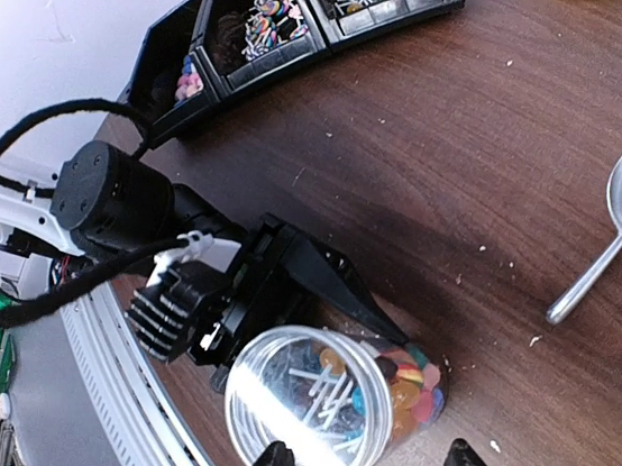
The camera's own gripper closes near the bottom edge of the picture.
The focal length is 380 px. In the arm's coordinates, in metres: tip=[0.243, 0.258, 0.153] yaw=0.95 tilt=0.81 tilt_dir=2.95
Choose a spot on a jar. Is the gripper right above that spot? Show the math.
Jar: pixel (339, 396)
Going straight down, the gripper lands at: (460, 407)
Error right in the image ≈ -0.024 m
Error up in the image ≈ 0.015 m
Image right, in the arm's axes = (cos(yaw), sin(yaw)) = (cos(0.95), sin(0.95)) = (0.582, 0.813)
Image up, in the arm's axes = (-sin(yaw), cos(yaw)) = (-0.813, 0.582)
Move = error right * image right + error up * image up = -0.024 * (0.582, 0.813) + 0.015 * (-0.813, 0.582) = (-0.026, -0.011) m
Goal = tip + move = (0.243, 0.258) + (-0.026, -0.011) = (0.217, 0.247) m
Distance to move = sqrt((-0.026)^2 + (-0.011)^2) = 0.028 m
Lined up (within 0.02 m)? 0.028 >= 0.02, so no
